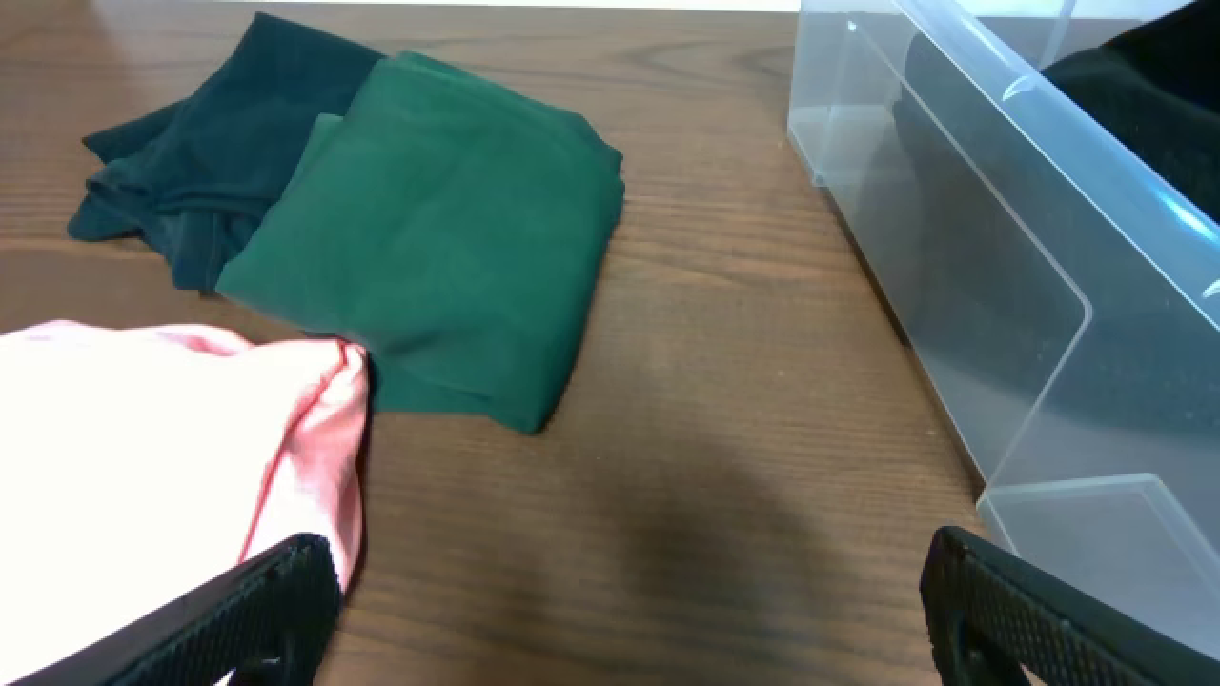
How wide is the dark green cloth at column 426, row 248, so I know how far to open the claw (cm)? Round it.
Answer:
13 cm
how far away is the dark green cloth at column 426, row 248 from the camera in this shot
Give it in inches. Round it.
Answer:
9 in
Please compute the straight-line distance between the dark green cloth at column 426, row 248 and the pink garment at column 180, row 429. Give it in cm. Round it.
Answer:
10 cm
